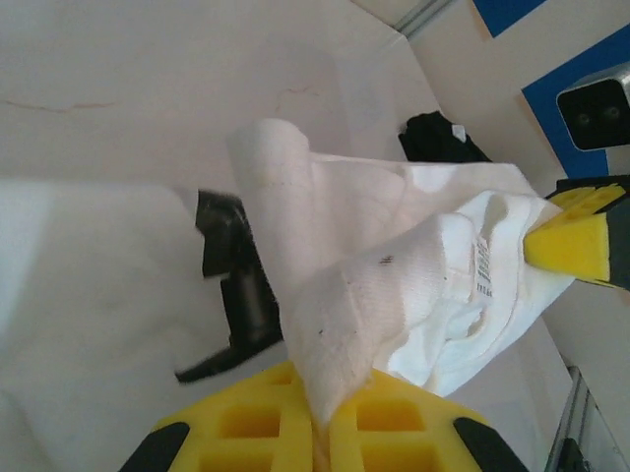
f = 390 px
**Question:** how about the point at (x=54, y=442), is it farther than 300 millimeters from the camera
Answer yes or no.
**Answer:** no

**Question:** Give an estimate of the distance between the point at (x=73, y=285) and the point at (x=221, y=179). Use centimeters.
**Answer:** Looks like 12.0 centimeters.

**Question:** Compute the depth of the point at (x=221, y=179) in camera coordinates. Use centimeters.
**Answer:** About 26.9 centimeters.

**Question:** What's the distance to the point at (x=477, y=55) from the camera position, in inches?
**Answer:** It's 28.4 inches away.

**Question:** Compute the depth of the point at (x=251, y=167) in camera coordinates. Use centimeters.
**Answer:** The camera is 10.2 centimeters from the point at (x=251, y=167).

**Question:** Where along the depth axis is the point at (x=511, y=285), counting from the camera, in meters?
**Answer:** Its depth is about 0.187 meters.

